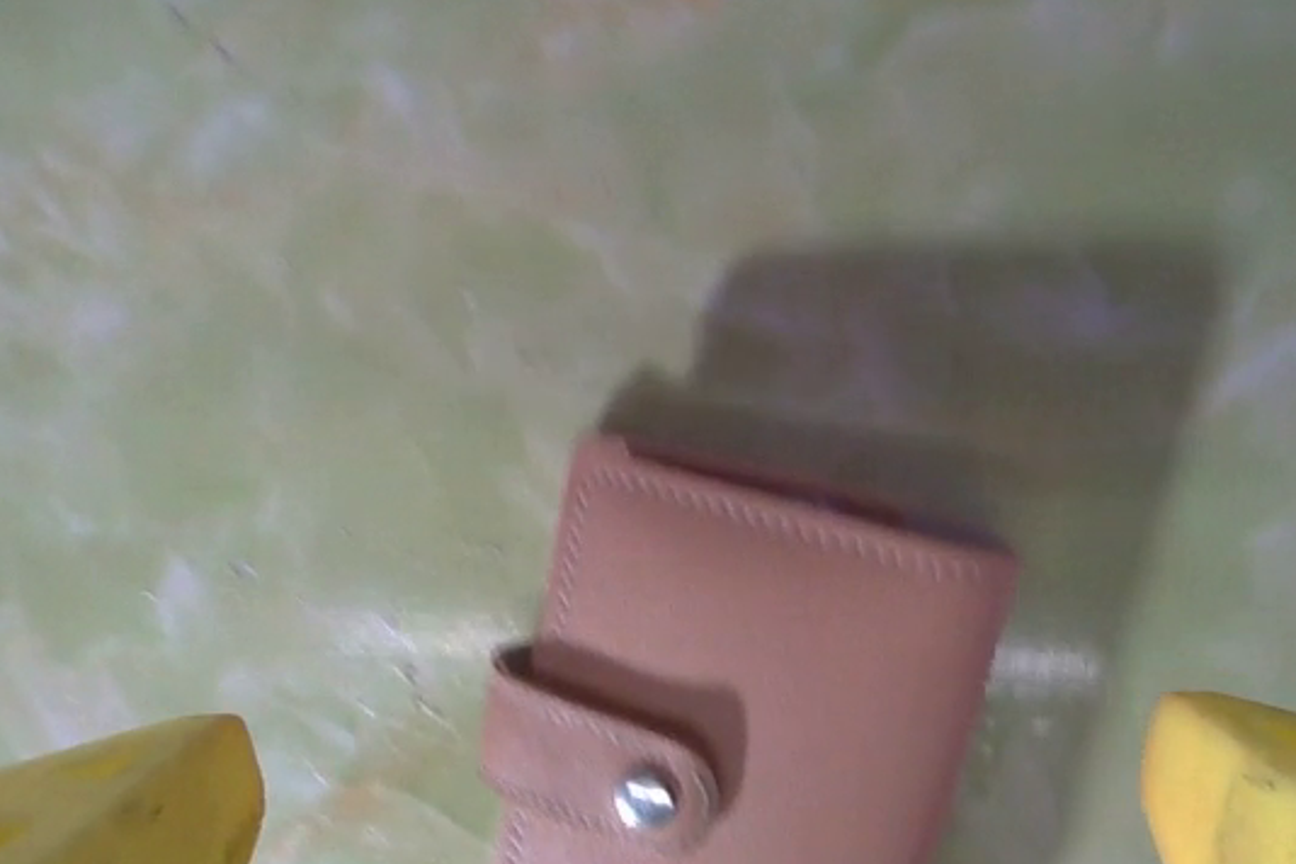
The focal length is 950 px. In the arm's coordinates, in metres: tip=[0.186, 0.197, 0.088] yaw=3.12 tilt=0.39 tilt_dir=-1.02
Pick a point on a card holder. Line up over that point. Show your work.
Card holder: pixel (799, 700)
Spot straight below the gripper: (775, 573)
Error right in the image ≈ 0.003 m
Error up in the image ≈ -0.021 m
Image right, in the arm's axes = (cos(yaw), sin(yaw)) = (cos(3.12), sin(3.12)) = (-1.000, 0.022)
Image up, in the arm's axes = (-sin(yaw), cos(yaw)) = (-0.022, -1.000)
Move = error right × image right + error up × image up = 0.003 × (-1.000, 0.022) + (-0.021) × (-0.022, -1.000) = (-0.003, 0.021) m
Goal = tip + move = (0.186, 0.197) + (-0.003, 0.021) = (0.183, 0.218) m
Length of the move = √((-0.003)² + 0.021²) = 0.021 m
Lined up to begin with (within 0.02 m)? 0.021 ≥ 0.02, so no
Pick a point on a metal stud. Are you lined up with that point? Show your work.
Metal stud: pixel (646, 799)
Spot straight below the gripper: (775, 573)
Error right in the image ≈ -0.021 m
Error up in the image ≈ -0.038 m
Image right, in the arm's axes = (cos(yaw), sin(yaw)) = (cos(3.12), sin(3.12)) = (-1.000, 0.022)
Image up, in the arm's axes = (-sin(yaw), cos(yaw)) = (-0.022, -1.000)
Move = error right × image right + error up × image up = -0.021 × (-1.000, 0.022) + (-0.038) × (-0.022, -1.000) = (0.022, 0.038) m
Goal = tip + move = (0.186, 0.197) + (0.022, 0.038) = (0.208, 0.235) m
Length of the move = √(0.022² + 0.038²) = 0.044 m
Lined up (within 0.02 m)? 0.044 ≥ 0.02, so no
